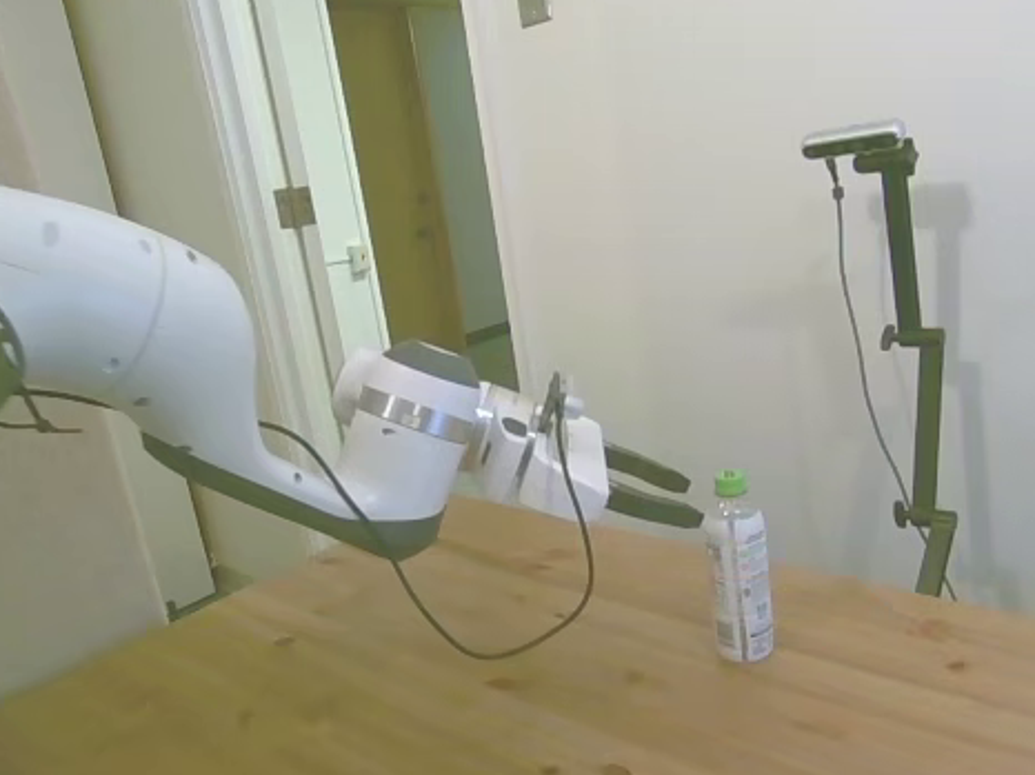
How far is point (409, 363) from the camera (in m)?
0.704
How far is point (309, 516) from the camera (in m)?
0.651
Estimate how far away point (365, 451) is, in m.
0.703
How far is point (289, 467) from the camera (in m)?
0.638
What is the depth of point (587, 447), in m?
0.841
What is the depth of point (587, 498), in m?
0.748
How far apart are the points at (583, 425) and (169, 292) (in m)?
0.464
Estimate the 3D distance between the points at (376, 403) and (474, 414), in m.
0.080
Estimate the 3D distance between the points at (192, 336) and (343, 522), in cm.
20.2
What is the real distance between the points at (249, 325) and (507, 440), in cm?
25.5
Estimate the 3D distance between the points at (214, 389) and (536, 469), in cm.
28.4
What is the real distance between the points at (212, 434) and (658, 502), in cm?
39.7
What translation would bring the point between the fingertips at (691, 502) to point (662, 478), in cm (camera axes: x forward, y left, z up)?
3.1, 2.5, 2.1
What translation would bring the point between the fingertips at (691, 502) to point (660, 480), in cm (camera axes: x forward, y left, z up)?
3.2, 2.7, 1.9
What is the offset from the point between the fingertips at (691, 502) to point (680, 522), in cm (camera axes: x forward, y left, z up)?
-4.3, 1.6, -1.3
